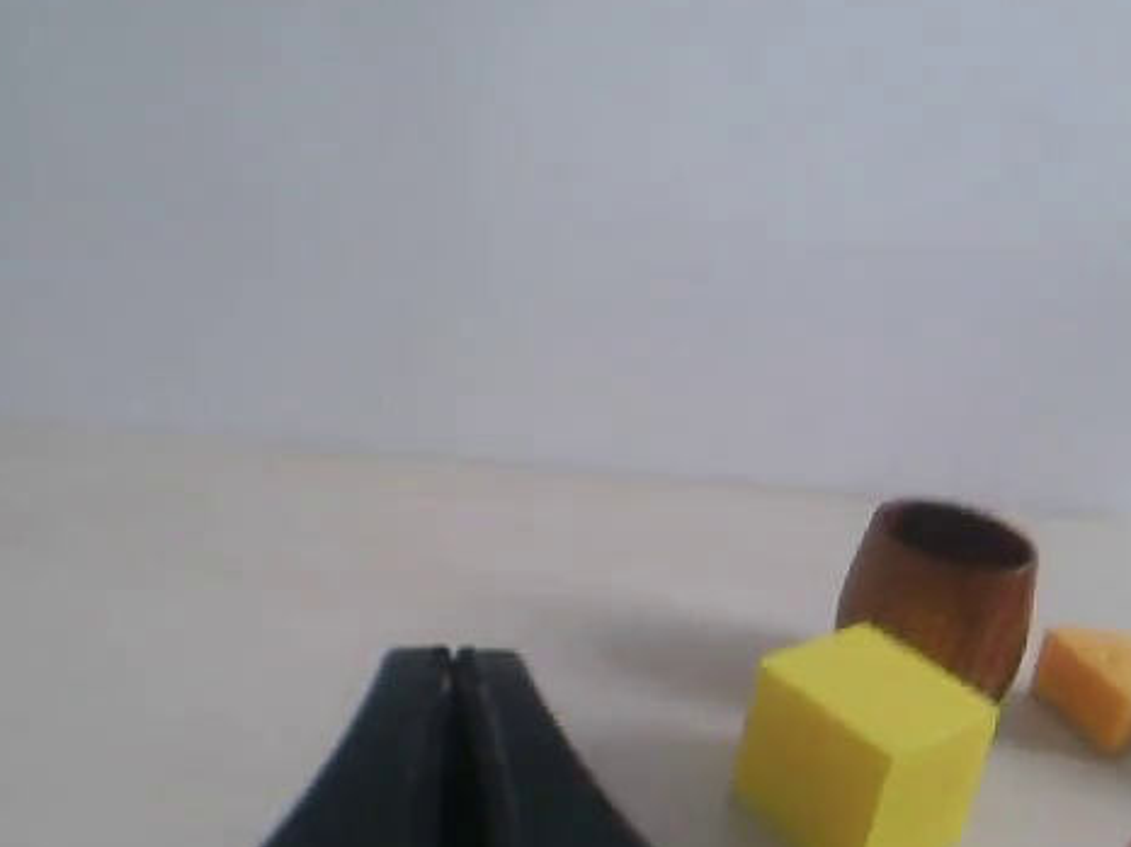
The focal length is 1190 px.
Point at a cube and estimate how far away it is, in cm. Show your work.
Pixel: (862, 751)
Endpoints: (755, 690), (962, 826)
Apparent size = sqrt((962 - 755)^2 + (826 - 690)^2) = 248 px
Physical size ≈ 8.6 cm
Depth = focal length * physical size / apparent size = 1190 * 8.6 / 248 = 41.3 cm
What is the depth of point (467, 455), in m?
0.702
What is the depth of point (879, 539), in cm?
49.8
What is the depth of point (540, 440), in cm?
69.7
